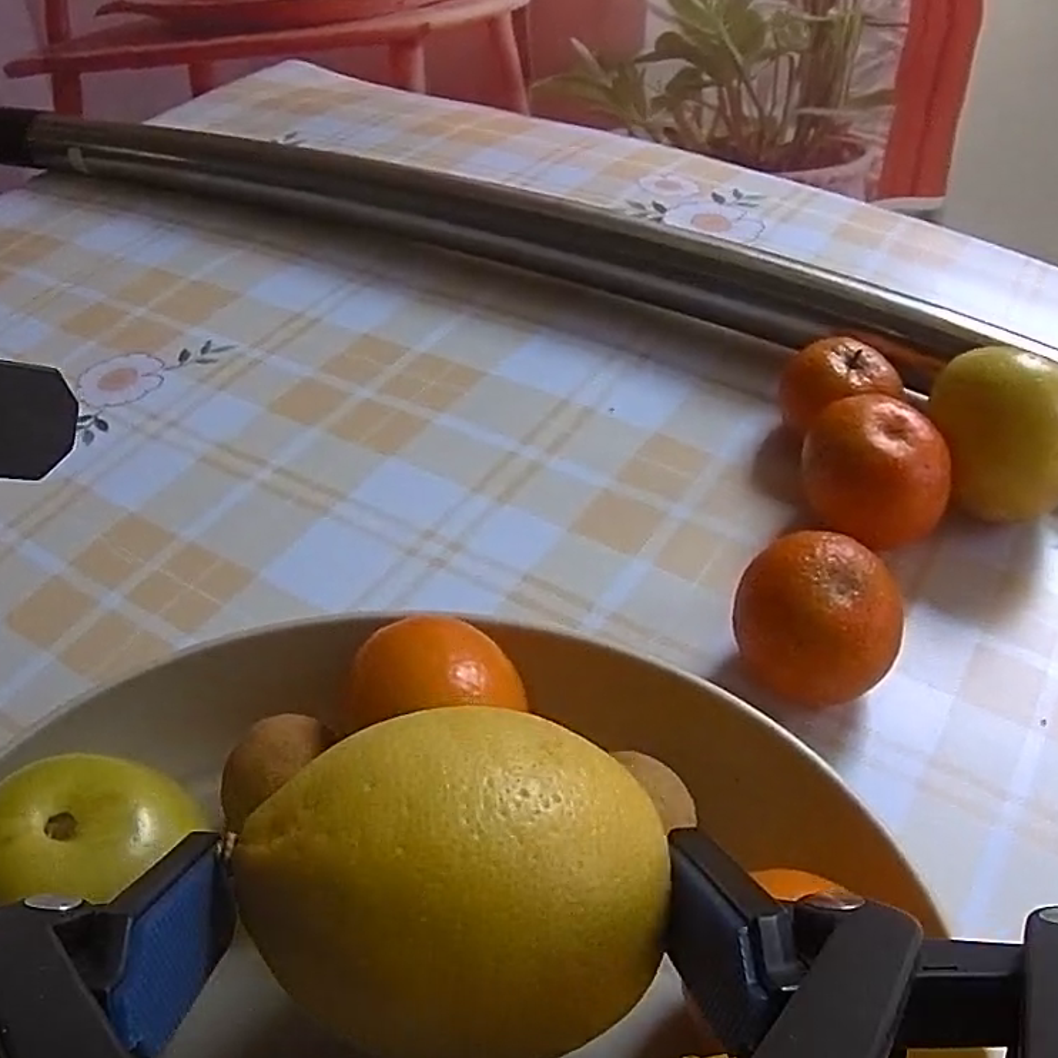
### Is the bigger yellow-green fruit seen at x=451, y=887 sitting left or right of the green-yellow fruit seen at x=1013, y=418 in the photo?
left

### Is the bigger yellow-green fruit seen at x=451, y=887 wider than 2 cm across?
yes

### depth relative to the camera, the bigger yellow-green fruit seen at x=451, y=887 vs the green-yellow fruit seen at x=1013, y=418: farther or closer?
closer

